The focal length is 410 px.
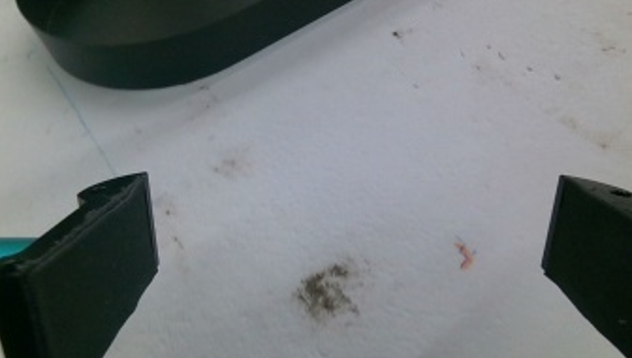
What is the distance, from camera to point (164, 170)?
0.624 feet

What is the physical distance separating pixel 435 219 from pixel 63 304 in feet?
0.47

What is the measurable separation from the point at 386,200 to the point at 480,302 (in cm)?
5.4

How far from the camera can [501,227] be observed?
16.9 cm

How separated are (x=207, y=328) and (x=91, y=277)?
0.297 feet

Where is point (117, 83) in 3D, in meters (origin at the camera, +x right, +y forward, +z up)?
(-0.107, 0.216, 0.051)

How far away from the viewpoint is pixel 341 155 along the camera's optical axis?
192 mm

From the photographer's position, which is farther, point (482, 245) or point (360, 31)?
point (360, 31)

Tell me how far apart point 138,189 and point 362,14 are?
0.682ft

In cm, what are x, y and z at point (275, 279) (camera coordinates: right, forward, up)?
(-1.6, 15.9, -3.9)

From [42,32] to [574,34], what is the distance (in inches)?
11.51

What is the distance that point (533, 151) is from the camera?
190 mm

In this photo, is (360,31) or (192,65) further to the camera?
(360,31)

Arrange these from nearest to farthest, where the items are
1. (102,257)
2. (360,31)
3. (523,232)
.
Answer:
1. (102,257)
2. (523,232)
3. (360,31)

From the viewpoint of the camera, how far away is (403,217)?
0.17 meters

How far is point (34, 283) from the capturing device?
2.16 inches

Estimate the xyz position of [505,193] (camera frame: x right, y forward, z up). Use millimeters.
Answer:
(82, 178, -6)

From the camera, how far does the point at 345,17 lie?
0.25 meters

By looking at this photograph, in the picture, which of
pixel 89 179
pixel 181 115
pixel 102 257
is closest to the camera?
pixel 102 257

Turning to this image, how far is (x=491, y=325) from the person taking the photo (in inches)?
5.83

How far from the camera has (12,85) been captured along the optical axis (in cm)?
22.5

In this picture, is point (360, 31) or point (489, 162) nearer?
point (489, 162)

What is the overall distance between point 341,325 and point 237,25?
156 millimetres
